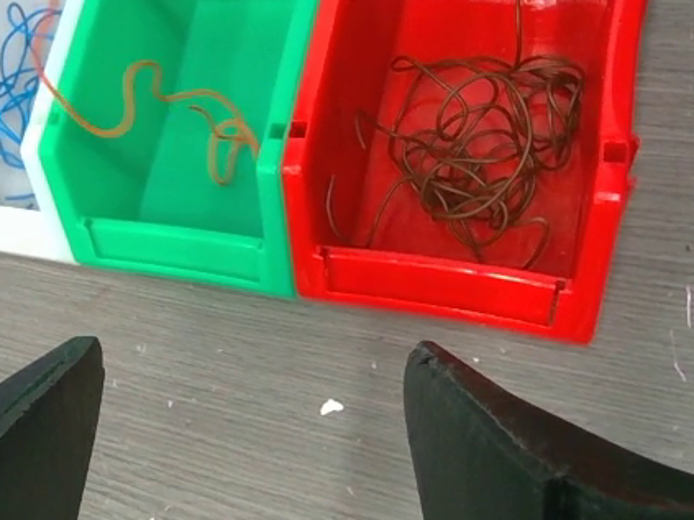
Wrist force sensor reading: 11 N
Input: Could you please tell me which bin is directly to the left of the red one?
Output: The green bin is directly to the left of the red one.
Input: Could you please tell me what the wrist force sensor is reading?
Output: The wrist force sensor is reading 11 N.
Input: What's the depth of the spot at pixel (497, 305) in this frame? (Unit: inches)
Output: 11 in.
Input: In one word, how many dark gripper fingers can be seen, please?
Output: Two
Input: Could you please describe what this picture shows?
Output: Plastic bins holding tangled wires or cords sit side by side on a grey wood-grain surface, with two dark gripper fingers in the foreground.
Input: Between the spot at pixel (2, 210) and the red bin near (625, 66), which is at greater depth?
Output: The spot at pixel (2, 210).
